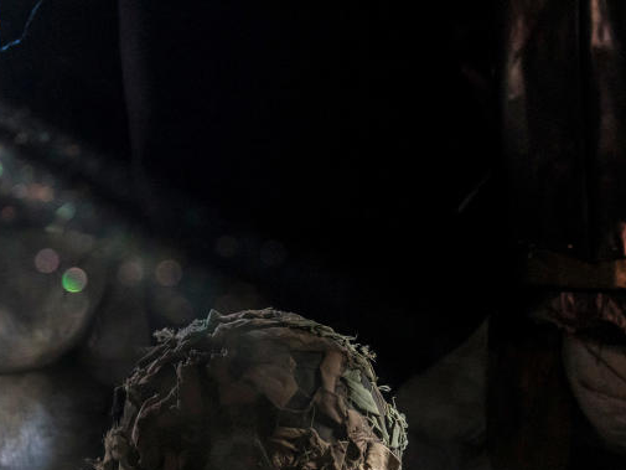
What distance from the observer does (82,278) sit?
10.3ft

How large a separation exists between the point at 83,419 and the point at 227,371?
184cm

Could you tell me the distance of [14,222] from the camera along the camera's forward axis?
10.8 feet

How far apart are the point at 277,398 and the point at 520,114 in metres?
1.56

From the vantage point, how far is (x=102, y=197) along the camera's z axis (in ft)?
11.0

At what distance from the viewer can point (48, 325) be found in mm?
3020

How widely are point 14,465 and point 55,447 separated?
0.55 ft

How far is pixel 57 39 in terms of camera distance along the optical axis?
11.5 ft

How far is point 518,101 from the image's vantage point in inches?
106

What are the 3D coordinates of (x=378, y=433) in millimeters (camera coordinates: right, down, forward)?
(127, 392, 1564)

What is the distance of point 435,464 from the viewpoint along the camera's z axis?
3230mm

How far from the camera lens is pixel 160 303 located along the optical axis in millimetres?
3165

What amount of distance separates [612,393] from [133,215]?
1.94 meters

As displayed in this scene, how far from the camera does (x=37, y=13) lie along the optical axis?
3.52 metres

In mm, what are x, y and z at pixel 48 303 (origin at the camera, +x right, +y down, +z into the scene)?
(-1024, 264, 3035)

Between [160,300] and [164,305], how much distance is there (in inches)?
1.0

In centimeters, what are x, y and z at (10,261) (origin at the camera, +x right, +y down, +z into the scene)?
(-119, 10, 308)
